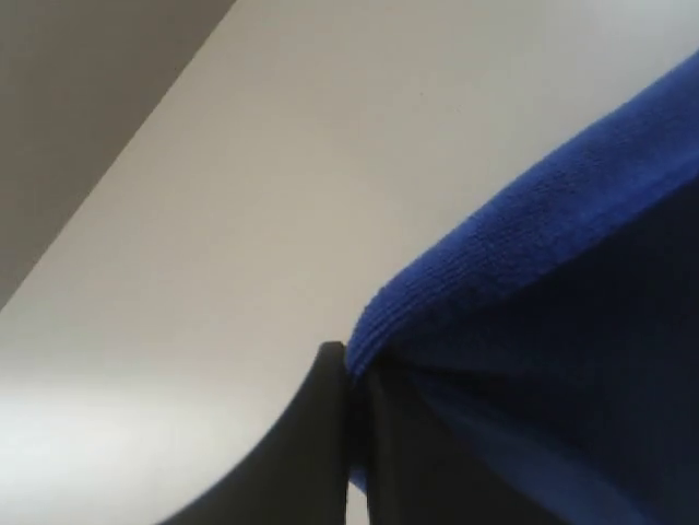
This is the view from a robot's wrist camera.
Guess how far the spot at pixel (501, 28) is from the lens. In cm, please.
about 30.5 centimetres

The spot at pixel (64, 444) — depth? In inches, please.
about 14.8 inches

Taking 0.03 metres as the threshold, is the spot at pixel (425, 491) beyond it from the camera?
yes

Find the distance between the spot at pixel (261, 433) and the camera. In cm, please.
about 30.2 centimetres

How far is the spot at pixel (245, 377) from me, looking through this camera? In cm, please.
about 32.1 centimetres

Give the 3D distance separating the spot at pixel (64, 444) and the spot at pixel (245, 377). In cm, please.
about 15.8 centimetres

